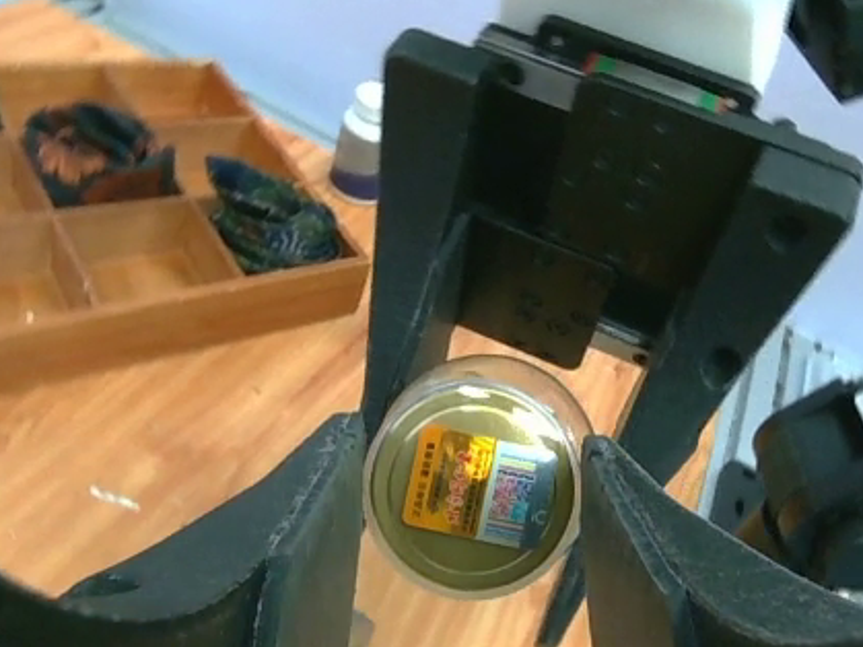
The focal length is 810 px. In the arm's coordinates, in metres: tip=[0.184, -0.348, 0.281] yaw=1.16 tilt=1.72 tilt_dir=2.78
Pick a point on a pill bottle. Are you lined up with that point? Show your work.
Pill bottle: at (474, 460)
Where the gripper would land if lowered vertically: (476, 445)
Error right in the image ≈ 0.001 m
Error up in the image ≈ -0.004 m
Image right, in the arm's axes = (cos(yaw), sin(yaw)) = (cos(1.16), sin(1.16)) = (0.399, 0.917)
Image up, in the arm's axes = (-sin(yaw), cos(yaw)) = (-0.917, 0.399)
Move = error right × image right + error up × image up = 0.001 × (0.399, 0.917) + (-0.004) × (-0.917, 0.399) = (0.004, -0.001) m
Target = tip + move = (0.184, -0.348) + (0.004, -0.001) = (0.188, -0.349) m
Distance to move = √(0.004² + (-0.001)²) = 0.004 m
Lined up (within 0.02 m)? 0.004 < 0.02, so yes
